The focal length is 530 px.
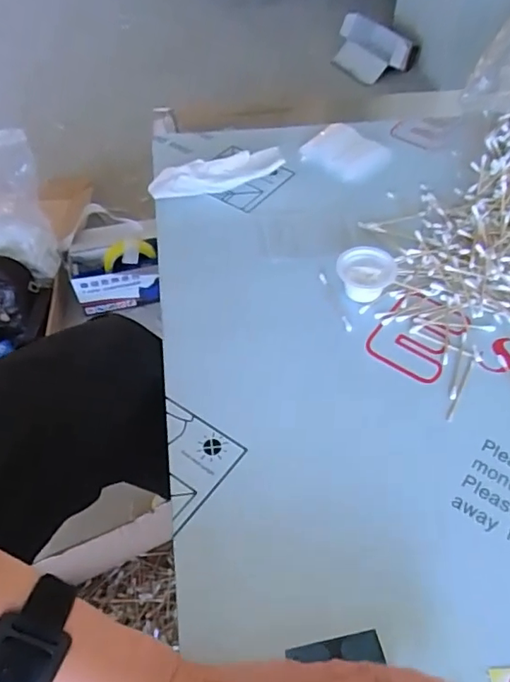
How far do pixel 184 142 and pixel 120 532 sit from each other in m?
0.50

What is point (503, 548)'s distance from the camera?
352mm

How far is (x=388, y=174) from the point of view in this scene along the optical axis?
0.61 metres

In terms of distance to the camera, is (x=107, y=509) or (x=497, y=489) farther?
(x=107, y=509)

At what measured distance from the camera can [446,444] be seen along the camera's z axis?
1.314 ft

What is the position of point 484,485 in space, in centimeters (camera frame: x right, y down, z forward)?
(17.1, 10.8, 38.0)

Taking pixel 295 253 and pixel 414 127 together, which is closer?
pixel 295 253

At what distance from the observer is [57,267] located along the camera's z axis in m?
1.06

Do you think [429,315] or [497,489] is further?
[429,315]

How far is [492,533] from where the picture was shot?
1.176 feet

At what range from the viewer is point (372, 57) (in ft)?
5.60

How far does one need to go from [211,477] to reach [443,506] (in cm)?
17.3

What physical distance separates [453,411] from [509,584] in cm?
13.4

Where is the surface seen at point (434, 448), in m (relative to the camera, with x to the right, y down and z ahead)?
(0.140, 0.083, 0.400)

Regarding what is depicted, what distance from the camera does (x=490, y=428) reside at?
16.08 inches

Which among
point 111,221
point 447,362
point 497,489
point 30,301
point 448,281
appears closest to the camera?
point 497,489

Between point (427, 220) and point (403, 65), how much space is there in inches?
50.80

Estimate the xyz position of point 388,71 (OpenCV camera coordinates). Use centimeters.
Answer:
(39.3, -78.1, 160.0)

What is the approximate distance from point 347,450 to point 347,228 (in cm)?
24.3

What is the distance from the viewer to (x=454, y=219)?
55.0 centimetres

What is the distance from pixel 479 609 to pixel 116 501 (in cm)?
48.6

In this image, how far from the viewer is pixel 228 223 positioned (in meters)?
0.59

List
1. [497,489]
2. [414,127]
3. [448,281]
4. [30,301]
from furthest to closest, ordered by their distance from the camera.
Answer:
[30,301] → [414,127] → [448,281] → [497,489]
